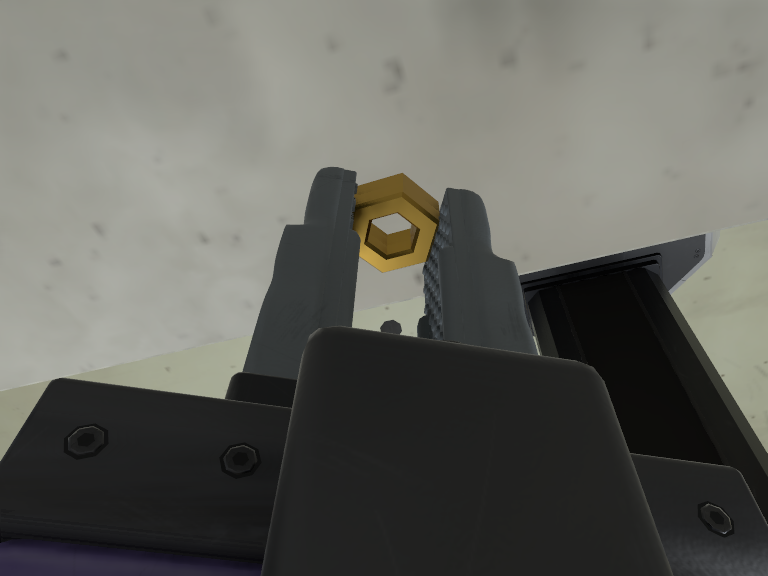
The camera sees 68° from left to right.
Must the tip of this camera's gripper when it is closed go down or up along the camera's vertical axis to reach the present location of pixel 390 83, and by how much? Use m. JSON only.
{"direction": "up", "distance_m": 0.053}

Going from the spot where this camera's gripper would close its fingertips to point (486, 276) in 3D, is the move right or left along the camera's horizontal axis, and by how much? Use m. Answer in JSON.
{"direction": "right", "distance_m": 0.019}

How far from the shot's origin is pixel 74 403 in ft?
0.23

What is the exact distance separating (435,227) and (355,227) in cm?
2.1

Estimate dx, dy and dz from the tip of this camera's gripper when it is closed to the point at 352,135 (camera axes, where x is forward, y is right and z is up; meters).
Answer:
(0.053, -0.014, 0.038)

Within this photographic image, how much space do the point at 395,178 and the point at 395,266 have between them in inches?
0.96

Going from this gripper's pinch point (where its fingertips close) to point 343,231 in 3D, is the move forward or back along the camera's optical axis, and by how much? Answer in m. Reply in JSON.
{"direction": "back", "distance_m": 0.032}

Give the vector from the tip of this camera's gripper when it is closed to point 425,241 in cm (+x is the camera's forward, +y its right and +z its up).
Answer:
(-0.5, 0.9, -0.6)

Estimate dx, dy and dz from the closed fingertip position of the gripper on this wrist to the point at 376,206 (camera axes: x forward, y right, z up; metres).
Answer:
(-0.011, -0.004, 0.003)

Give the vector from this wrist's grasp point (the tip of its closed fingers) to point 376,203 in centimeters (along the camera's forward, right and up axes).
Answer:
(-1.2, -0.4, 0.3)

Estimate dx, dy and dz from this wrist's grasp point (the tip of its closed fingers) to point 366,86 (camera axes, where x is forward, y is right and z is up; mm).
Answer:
(42, -8, 53)

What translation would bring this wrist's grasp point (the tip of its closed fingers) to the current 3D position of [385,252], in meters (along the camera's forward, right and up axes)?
(0.000, -0.002, -0.009)

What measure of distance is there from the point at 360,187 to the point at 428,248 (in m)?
0.03

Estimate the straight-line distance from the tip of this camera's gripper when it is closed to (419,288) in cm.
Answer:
9.8

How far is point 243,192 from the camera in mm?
226

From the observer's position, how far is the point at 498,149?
212mm

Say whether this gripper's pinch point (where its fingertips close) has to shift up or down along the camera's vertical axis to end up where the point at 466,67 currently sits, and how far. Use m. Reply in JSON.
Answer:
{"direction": "up", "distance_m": 0.058}

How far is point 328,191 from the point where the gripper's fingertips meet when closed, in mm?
27

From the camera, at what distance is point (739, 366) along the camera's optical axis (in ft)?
4.86

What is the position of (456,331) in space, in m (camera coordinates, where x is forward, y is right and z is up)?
(0.107, 0.014, -0.008)
